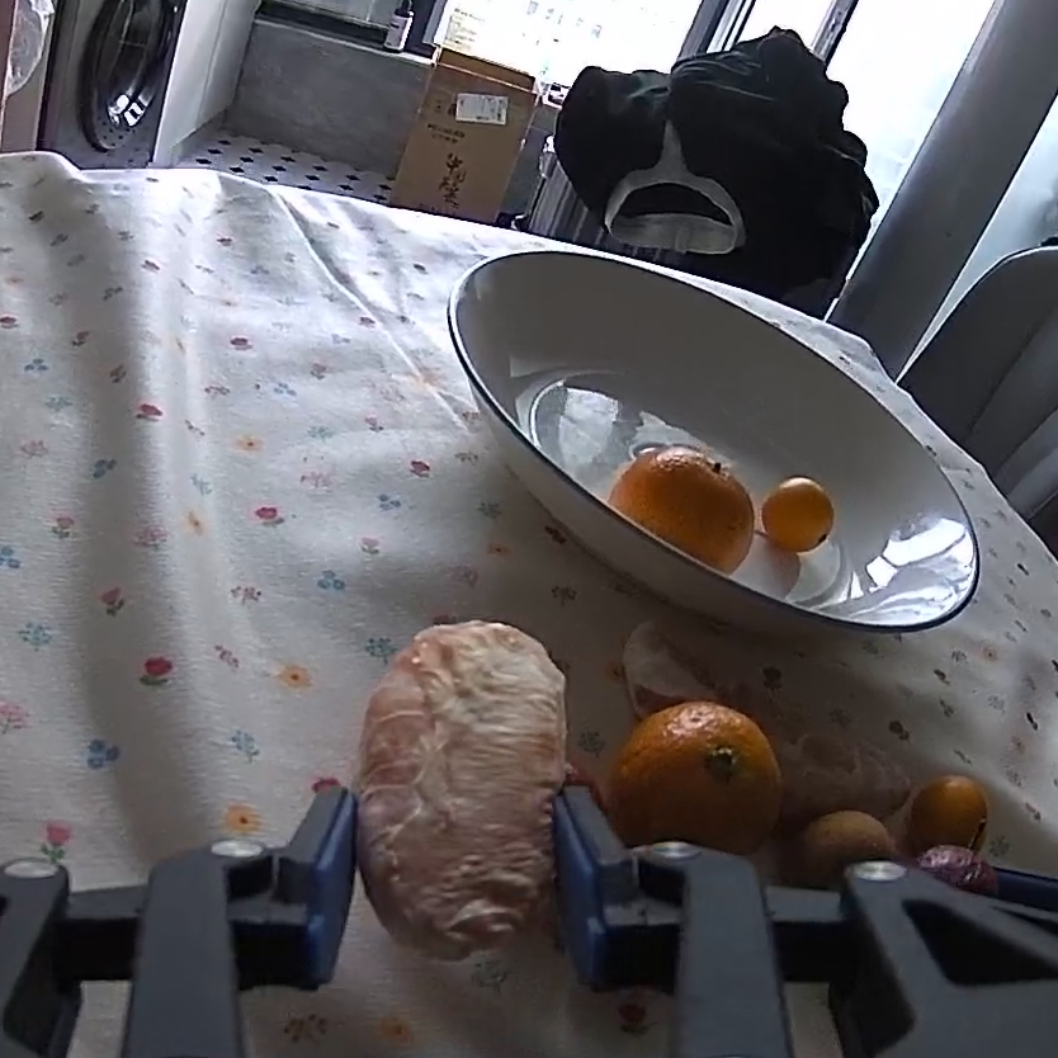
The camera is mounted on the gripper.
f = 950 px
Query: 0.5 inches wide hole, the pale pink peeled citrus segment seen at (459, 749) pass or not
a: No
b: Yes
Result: a
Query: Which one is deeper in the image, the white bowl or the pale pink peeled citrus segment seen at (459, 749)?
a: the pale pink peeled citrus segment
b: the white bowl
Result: b
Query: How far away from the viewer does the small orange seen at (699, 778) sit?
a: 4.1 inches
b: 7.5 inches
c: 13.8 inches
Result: b
